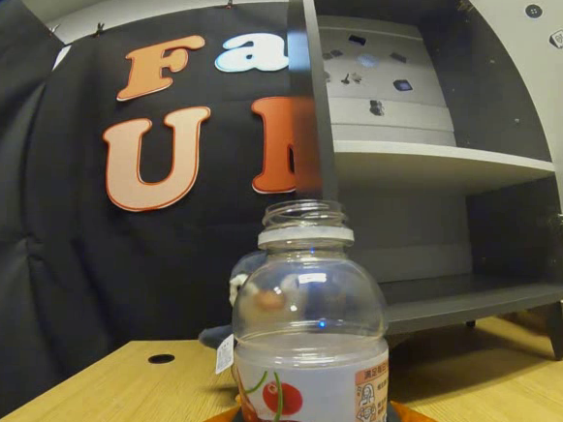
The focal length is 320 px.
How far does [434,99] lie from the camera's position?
2.106 ft

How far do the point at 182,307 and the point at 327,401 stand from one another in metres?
0.712

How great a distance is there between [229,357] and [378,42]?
86.4 cm

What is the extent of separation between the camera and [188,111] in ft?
2.610

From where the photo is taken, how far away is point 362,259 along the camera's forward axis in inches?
21.59

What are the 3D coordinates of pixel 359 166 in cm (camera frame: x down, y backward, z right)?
(-6.3, -36.4, 9.3)

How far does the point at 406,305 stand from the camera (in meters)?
0.339

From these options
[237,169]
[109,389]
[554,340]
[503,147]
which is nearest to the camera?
[554,340]

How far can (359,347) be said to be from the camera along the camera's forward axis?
9.1 cm

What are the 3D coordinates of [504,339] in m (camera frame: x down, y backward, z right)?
(0.256, -0.423, 0.420)

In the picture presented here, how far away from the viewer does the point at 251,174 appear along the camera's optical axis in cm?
75.8

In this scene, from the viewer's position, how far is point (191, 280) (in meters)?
0.718

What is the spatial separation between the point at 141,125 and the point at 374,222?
0.687 metres

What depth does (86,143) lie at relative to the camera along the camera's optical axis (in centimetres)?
79.2

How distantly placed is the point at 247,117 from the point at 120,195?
40.5cm

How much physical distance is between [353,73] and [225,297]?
2.230 feet

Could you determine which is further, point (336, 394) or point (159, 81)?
point (159, 81)

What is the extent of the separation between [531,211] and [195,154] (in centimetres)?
74.3

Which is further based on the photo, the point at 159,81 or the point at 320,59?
the point at 159,81

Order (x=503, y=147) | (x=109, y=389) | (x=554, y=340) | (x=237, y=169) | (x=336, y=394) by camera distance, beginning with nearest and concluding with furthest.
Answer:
(x=336, y=394) < (x=554, y=340) < (x=109, y=389) < (x=503, y=147) < (x=237, y=169)

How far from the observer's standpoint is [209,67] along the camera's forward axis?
863 millimetres

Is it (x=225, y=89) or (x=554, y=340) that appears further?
(x=225, y=89)

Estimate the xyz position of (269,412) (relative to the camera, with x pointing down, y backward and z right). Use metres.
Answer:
(0.077, -0.084, -0.006)
